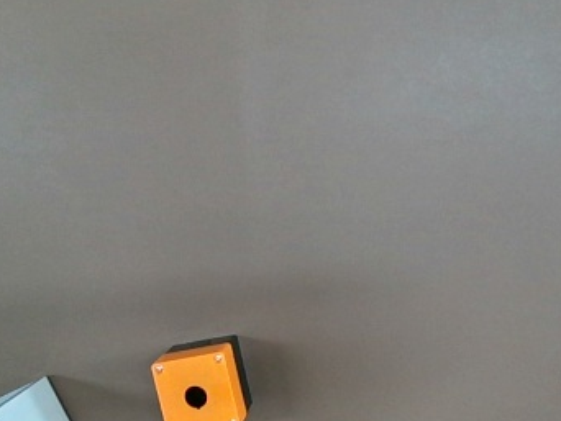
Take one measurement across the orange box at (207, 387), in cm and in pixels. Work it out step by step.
Actual size: about 8.5 cm
Opposite edges: (157, 398), (245, 379)
Apparent size = sqrt((245 - 157)^2 + (398 - 379)^2) = 90 px
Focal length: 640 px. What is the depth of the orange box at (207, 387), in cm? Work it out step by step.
Depth = focal length * actual size / apparent size = 640 * 8.5 / 90 = 60.4 cm
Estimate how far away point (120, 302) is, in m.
0.66
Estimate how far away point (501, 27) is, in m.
0.60
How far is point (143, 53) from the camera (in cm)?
62.2
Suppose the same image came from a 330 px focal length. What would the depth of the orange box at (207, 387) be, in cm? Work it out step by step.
Depth = focal length * actual size / apparent size = 330 * 8.5 / 90 = 31.2 cm
